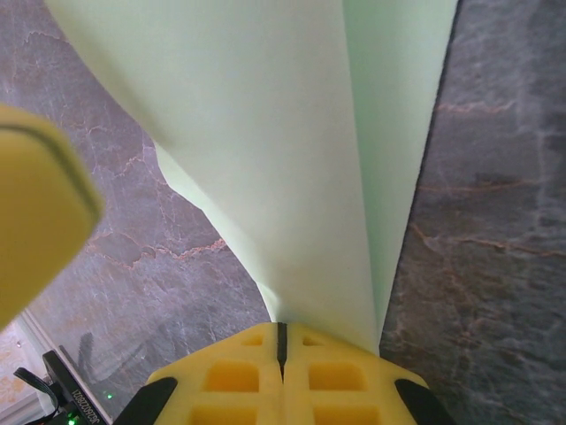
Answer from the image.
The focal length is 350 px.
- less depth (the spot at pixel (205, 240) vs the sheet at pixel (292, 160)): The sheet at pixel (292, 160)
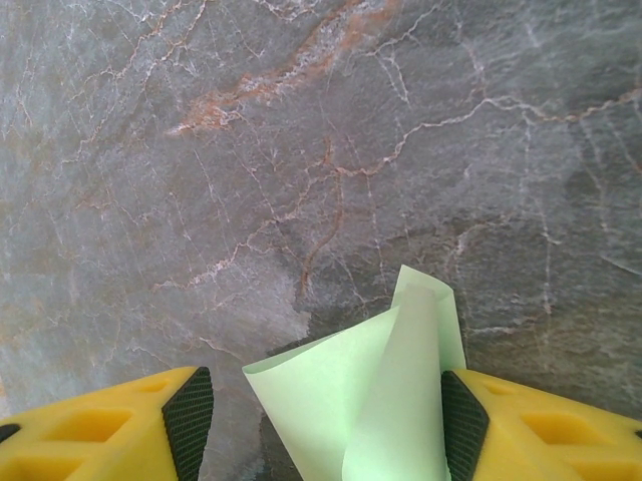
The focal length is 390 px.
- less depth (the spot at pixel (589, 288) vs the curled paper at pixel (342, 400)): The spot at pixel (589, 288)
